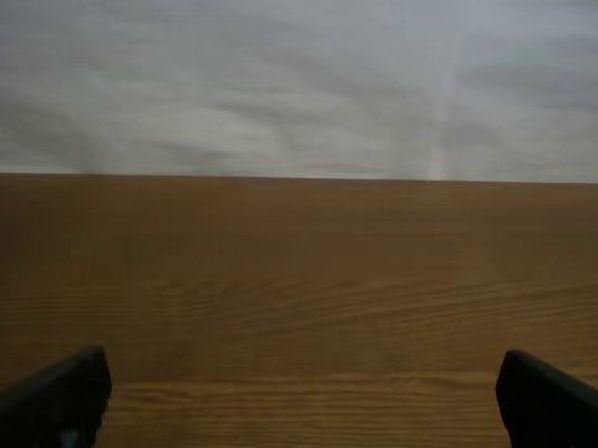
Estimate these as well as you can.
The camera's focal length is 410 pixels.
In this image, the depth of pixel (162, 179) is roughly 61.0 cm.
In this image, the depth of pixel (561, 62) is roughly 58.3 cm.
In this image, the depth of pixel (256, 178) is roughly 63.2 cm.
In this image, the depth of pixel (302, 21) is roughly 54.0 cm.
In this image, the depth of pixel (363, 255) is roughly 46.0 cm.
